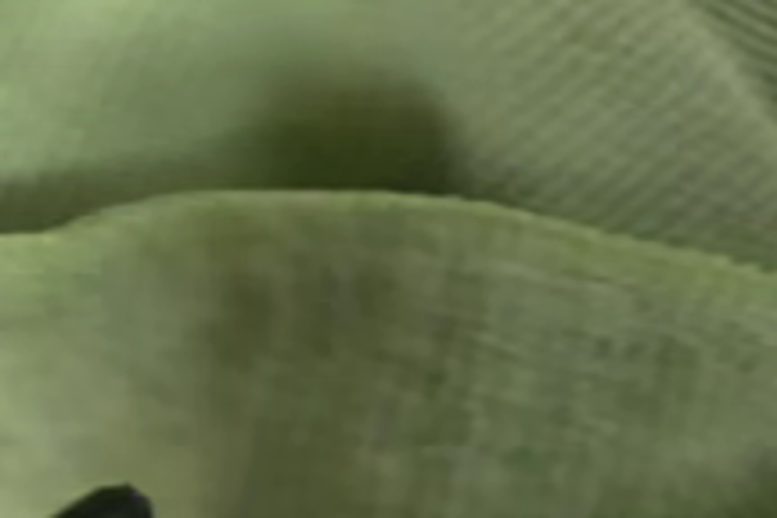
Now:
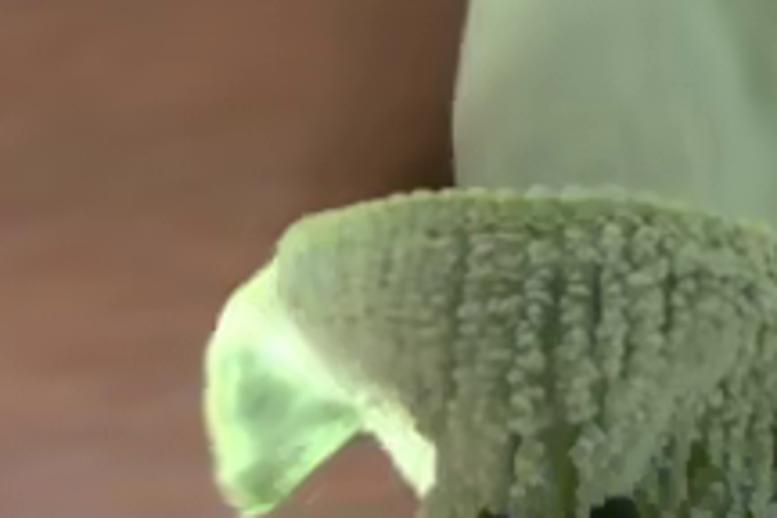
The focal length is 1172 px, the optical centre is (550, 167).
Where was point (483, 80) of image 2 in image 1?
out of view
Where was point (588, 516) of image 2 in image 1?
on the gripper
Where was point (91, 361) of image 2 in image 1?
out of view
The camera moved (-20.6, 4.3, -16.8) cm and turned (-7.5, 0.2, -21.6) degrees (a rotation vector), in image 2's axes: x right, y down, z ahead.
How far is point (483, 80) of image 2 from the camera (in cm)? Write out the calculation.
Match in image 1: out of view, so can't triangulate
Depth by eye ~ 31.9 cm
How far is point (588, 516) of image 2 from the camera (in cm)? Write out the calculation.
Match in image 1: it moves with the camera, so can't triangulate
Depth by eye ~ 9.2 cm
